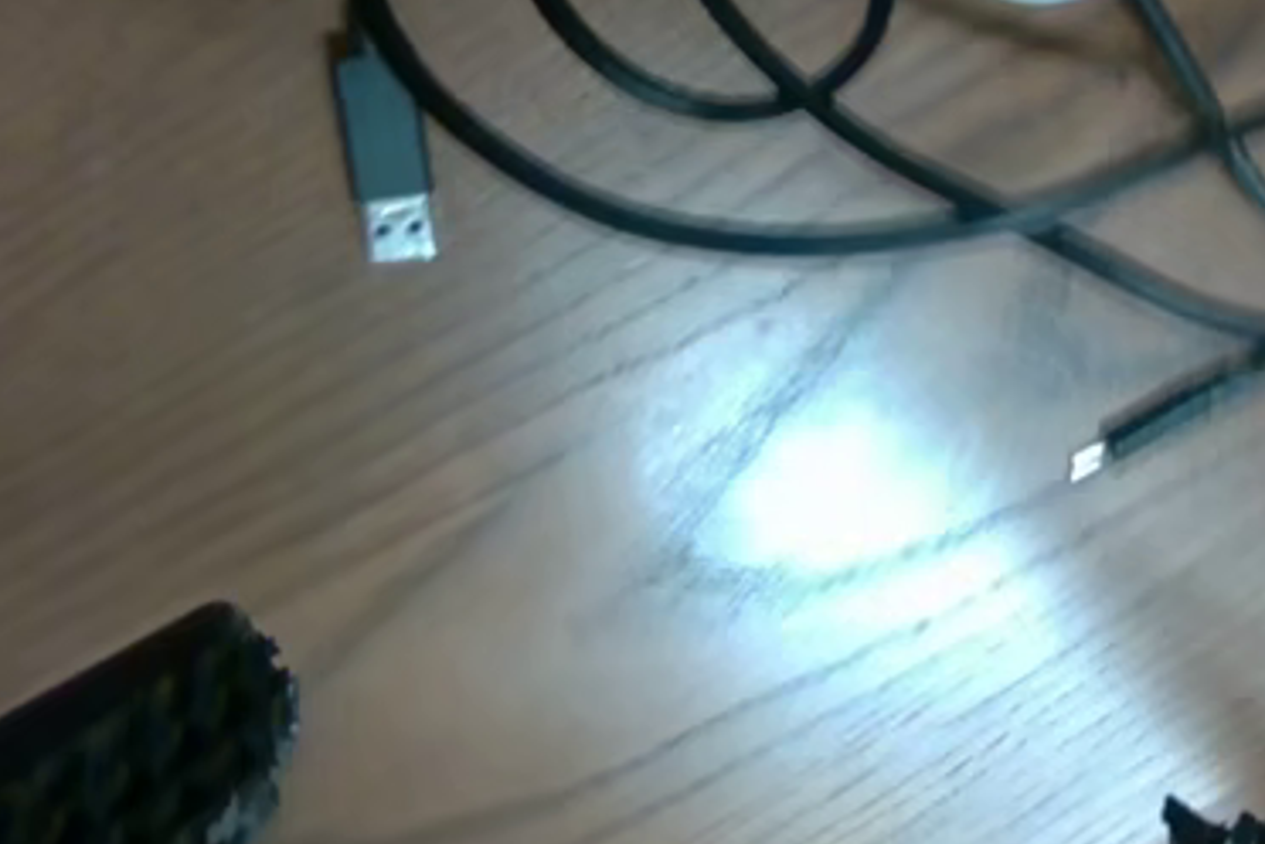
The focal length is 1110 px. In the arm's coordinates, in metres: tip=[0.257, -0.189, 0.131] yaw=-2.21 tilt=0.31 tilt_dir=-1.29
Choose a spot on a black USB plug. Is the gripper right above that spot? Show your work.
Black USB plug: pixel (379, 110)
Spot straight below the gripper: (656, 303)
Gap right in the image ≈ -0.051 m
Gap up in the image ≈ 0.040 m
Image right, in the arm's axes = (cos(yaw), sin(yaw)) = (cos(-2.21), sin(-2.21)) = (-0.597, -0.803)
Image up, in the arm's axes = (-sin(yaw), cos(yaw)) = (0.803, -0.597)
Move = gap right × image right + gap up × image up = -0.051 × (-0.597, -0.803) + 0.040 × (0.803, -0.597) = (0.063, 0.017) m
New position = tip + move = (0.257, -0.189) + (0.063, 0.017) = (0.320, -0.172) m
Length of the move = √(0.063² + 0.017²) = 0.065 m
Lined up (within 0.02 m)? 0.065 ≥ 0.02, so no
